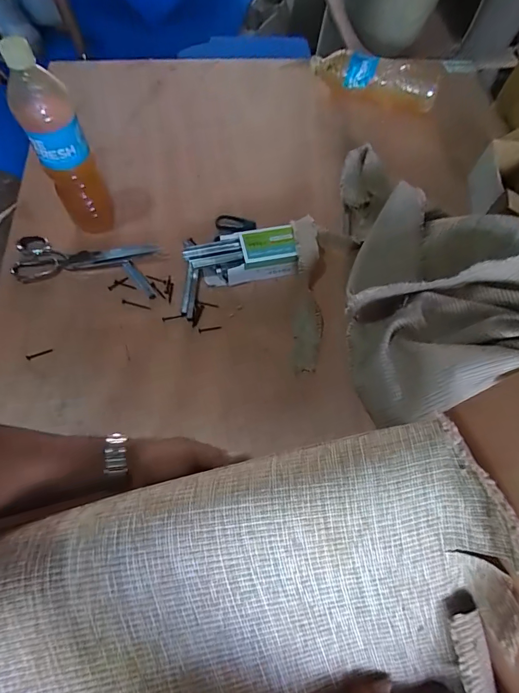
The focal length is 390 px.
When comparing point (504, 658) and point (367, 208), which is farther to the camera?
point (367, 208)

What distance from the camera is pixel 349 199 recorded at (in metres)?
0.71

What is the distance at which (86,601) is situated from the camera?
0.31 metres

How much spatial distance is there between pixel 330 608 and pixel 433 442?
17.4cm

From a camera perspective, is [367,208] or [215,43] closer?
[367,208]

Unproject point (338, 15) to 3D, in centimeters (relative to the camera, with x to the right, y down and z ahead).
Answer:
(23.4, -97.3, 113.8)

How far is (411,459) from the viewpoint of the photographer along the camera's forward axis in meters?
0.34

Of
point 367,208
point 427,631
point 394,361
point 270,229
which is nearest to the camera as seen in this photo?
point 427,631

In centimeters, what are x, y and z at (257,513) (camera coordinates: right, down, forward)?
(-0.2, 14.3, 33.0)

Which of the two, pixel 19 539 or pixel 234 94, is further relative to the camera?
pixel 234 94

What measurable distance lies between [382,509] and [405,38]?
1247mm

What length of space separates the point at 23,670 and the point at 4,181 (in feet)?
5.83

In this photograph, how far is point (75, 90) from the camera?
2.522ft

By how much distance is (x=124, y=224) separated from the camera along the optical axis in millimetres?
681

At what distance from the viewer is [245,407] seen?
2.006 feet

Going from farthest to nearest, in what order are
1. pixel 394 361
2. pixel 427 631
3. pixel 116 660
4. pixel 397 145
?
pixel 397 145
pixel 394 361
pixel 427 631
pixel 116 660

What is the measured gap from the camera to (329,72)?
795mm

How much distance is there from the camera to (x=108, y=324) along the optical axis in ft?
1.95

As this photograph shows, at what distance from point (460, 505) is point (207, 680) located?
10.18 inches

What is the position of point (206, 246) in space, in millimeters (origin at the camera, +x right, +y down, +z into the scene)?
(-86, -163, 631)

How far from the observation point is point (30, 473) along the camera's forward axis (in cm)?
36.9

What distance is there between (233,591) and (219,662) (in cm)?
5.9

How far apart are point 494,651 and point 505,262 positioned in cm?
42.3
